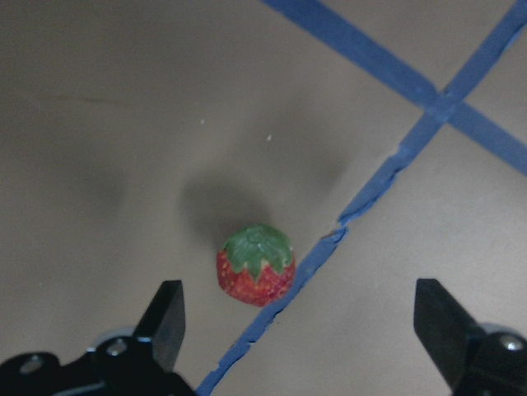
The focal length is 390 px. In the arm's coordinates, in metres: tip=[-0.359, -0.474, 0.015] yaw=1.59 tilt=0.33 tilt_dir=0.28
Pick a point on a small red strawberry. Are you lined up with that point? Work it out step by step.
Small red strawberry: at (255, 261)
Going straight down, the gripper lands at: (291, 259)
Gap right in the image ≈ -0.017 m
Gap up in the image ≈ 0.020 m
Image right, in the arm's axes = (cos(yaw), sin(yaw)) = (cos(1.59), sin(1.59)) = (-0.019, 1.000)
Image up, in the arm's axes = (-sin(yaw), cos(yaw)) = (-1.000, -0.019)
Move = gap right × image right + gap up × image up = -0.017 × (-0.019, 1.000) + 0.020 × (-1.000, -0.019) = (-0.020, -0.017) m
Target = tip + move = (-0.359, -0.474) + (-0.020, -0.017) = (-0.379, -0.491) m
Length of the move = √((-0.020)² + (-0.017)²) = 0.026 m
Lined up (within 0.02 m)? 0.026 ≥ 0.02, so no
